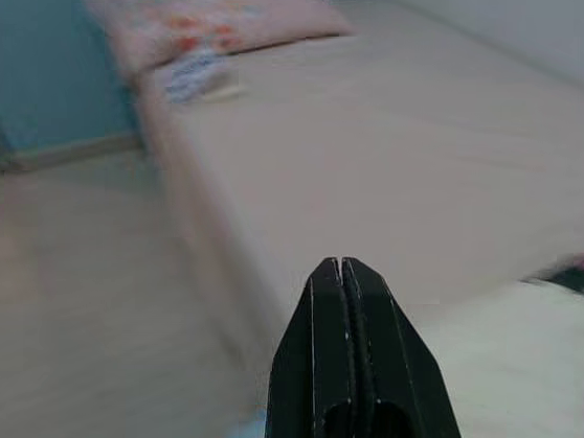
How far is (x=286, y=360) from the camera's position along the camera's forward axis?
0.250 feet

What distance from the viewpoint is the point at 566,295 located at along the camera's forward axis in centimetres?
43.6

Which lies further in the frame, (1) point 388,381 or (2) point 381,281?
(2) point 381,281

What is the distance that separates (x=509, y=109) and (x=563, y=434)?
0.627 meters

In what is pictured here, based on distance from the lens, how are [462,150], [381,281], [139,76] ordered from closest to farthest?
[381,281] < [462,150] < [139,76]

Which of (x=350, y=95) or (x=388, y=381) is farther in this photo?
(x=350, y=95)

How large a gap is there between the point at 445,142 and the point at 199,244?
474 mm

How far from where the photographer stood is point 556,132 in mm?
750

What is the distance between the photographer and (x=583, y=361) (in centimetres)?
37.0

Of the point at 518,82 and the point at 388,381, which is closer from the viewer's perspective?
the point at 388,381

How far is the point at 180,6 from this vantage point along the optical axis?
3.226 ft

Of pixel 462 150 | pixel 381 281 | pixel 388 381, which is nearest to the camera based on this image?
pixel 388 381

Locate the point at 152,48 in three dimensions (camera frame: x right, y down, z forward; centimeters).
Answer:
(-31.8, -38.8, 98.4)

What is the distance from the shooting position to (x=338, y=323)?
8.0 cm

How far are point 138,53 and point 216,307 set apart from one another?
23.65 inches

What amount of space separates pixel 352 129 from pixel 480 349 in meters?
0.459

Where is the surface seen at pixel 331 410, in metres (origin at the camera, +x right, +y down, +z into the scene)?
(0.006, 0.030, 0.066)

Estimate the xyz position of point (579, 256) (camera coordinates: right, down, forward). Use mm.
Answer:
(328, 43, 478)

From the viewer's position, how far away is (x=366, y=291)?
87mm

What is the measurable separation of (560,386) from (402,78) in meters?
0.664

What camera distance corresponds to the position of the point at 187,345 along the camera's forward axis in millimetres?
909

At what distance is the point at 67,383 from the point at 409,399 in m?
0.962

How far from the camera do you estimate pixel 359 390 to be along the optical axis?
7.1 centimetres
